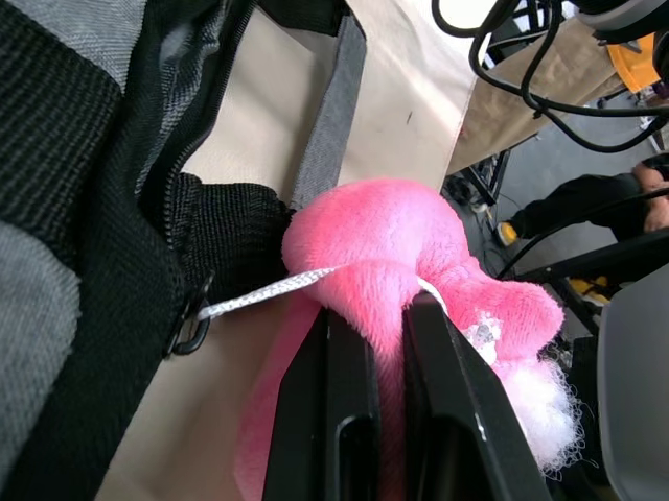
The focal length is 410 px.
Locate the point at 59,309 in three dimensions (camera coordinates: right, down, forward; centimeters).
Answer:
(-4.4, 1.0, 6.5)

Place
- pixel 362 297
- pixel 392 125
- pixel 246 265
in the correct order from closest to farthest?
pixel 362 297, pixel 246 265, pixel 392 125

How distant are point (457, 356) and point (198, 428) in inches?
2.37

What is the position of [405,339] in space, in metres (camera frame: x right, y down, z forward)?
(0.012, 0.015, 0.071)

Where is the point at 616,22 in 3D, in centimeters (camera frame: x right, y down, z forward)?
(16.0, -13.0, 23.1)

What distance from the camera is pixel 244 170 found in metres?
0.132

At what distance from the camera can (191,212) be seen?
0.338 feet

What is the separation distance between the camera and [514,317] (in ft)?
0.311

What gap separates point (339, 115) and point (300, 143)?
21 mm

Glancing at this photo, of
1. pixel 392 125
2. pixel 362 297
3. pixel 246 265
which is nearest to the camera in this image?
pixel 362 297

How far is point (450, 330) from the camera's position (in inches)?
2.80

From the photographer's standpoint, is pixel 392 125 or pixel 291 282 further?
pixel 392 125

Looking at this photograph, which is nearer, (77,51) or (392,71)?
(77,51)

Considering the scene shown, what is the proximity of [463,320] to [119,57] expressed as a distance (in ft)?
0.326

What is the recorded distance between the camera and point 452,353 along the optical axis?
2.59 inches

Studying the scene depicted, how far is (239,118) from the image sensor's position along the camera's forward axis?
0.456ft

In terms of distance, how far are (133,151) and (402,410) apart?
2.96 inches

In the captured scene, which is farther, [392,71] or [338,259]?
[392,71]

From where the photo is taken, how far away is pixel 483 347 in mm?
93

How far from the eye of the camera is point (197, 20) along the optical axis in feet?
0.440

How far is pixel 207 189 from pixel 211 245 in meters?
0.019

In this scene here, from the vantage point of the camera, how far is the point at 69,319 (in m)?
0.066

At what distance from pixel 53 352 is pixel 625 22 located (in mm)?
303
